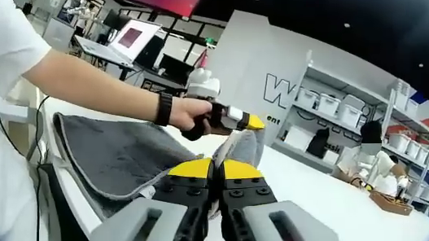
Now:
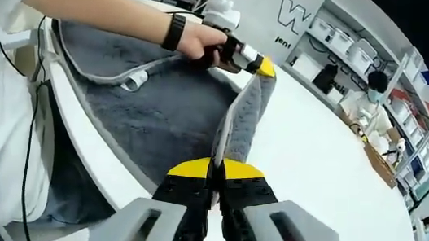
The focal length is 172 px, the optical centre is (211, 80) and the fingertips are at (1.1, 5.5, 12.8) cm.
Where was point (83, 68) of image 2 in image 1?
[95, 183]
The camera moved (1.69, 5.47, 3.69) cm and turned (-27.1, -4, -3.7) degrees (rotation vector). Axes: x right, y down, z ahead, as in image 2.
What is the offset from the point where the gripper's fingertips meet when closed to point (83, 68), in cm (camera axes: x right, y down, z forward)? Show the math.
Same point in image 1: (95, 183)
Lens distortion: too large to triangulate
Estimated depth ~ 18.1 cm
Right of the camera ~ -16.9 cm
Down from the camera ~ -1.5 cm
Offset = (right, down, depth) - fingertips = (-16.9, -1.5, 18.1) - (1.1, 5.5, 12.8) = (-18.0, -7.0, 5.3) cm
Would closing now pinch that exact spot? no
